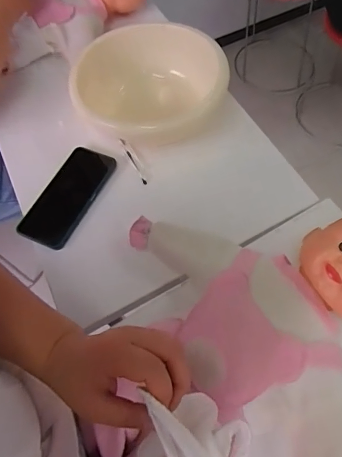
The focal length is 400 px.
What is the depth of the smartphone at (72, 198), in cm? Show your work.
Opposite edges: (96, 152), (36, 242)
Physical size across the line of sight ≈ 16.7 cm
Apparent size = √((96 − 36)² + (242 − 152)²) = 108 px
Distance from the camera = focal length × physical size ÷ apparent size = 400 × 16.7 ÷ 108 = 61.9 cm
